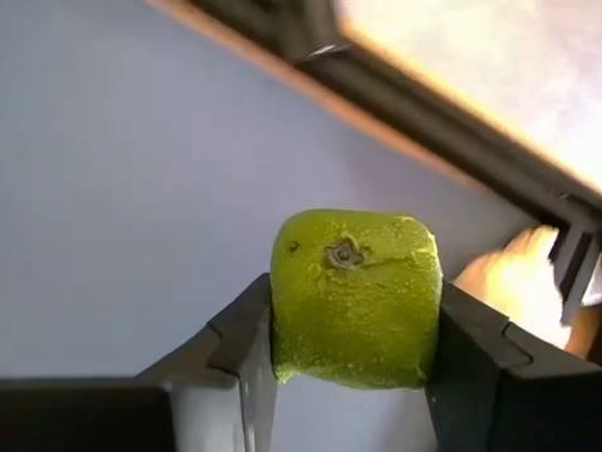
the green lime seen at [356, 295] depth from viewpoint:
8 cm
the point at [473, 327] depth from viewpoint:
7 cm
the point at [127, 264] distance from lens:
17 cm
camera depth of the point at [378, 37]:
17 cm
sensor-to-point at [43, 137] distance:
17 cm
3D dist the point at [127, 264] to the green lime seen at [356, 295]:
12 cm
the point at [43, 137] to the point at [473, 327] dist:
18 cm
